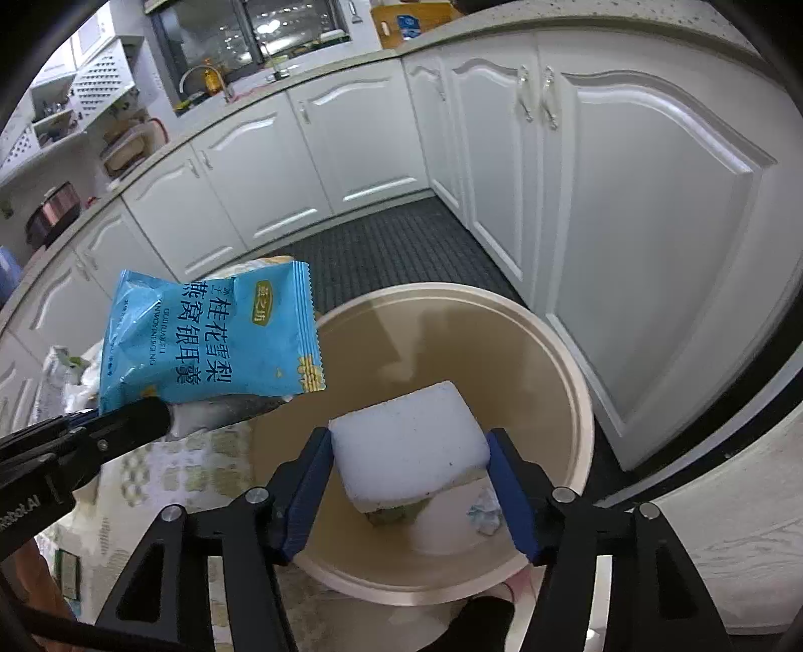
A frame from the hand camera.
<question>Planning a pinch grasp on the white foam block: how wide is it? Measure in centimetres. Number only.</question>
<answer>5.6</answer>
<question>Which is more close to camera, the beige bin or the white foam block?</question>
<answer>white foam block</answer>
